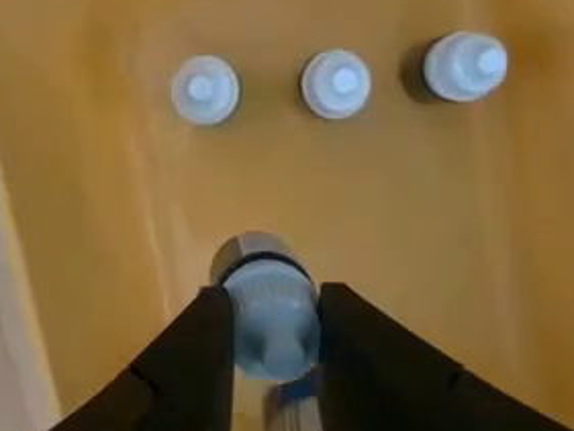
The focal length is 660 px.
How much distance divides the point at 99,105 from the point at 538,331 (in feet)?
0.500

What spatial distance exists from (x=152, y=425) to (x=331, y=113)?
12.2cm

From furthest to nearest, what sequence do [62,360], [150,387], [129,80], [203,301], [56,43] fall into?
[129,80] → [56,43] → [62,360] → [203,301] → [150,387]

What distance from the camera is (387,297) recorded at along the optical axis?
0.216 m

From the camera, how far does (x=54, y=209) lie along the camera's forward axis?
16.0cm

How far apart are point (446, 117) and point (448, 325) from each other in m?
0.066

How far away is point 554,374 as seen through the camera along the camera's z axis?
0.704ft

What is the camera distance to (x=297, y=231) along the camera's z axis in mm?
211

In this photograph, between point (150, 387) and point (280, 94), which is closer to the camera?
point (150, 387)

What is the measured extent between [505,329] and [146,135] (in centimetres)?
13.0

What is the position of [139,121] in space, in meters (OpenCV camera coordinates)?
(-0.046, -0.029, 0.200)

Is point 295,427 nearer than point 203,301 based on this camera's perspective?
No

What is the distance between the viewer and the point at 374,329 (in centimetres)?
8.6

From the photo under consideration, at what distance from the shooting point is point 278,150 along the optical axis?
206 mm

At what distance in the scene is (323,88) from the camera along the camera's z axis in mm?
167

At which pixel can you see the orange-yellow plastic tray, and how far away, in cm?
(13,131), 14.3 cm

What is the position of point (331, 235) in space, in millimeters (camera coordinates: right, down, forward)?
(13, 6, 212)

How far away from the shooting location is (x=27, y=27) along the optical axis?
5.86 inches
